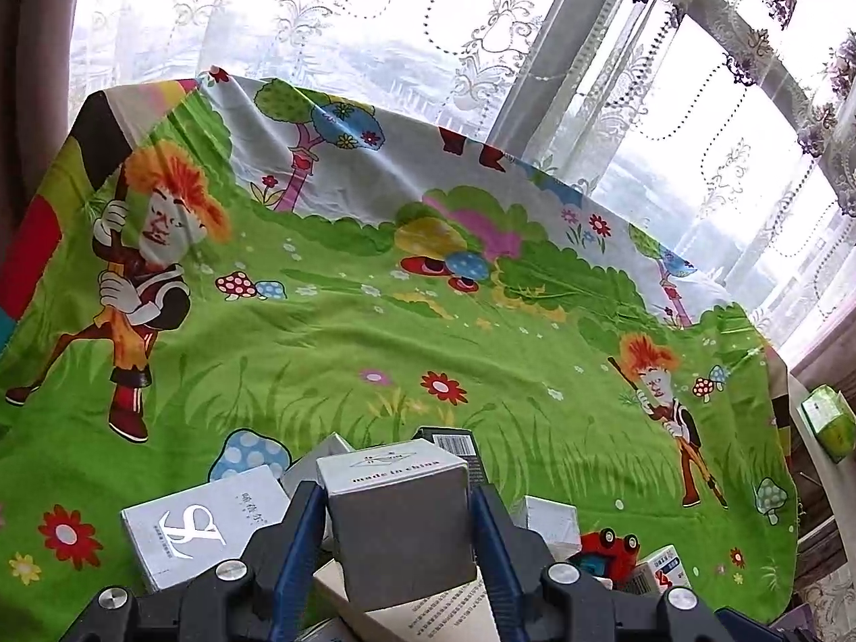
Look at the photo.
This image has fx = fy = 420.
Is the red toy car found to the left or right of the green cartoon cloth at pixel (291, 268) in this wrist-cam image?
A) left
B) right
B) right
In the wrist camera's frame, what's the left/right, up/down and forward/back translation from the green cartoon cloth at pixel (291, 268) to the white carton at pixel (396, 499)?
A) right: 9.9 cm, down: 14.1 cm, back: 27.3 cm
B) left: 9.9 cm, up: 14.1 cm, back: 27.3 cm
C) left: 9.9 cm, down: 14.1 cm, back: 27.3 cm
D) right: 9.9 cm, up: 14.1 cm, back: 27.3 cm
A) right: 9.9 cm, down: 14.1 cm, back: 27.3 cm
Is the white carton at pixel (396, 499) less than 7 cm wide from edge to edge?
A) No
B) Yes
B) Yes
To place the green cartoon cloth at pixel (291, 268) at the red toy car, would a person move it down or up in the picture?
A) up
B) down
B) down
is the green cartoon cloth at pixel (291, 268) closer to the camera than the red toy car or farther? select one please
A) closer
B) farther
B) farther
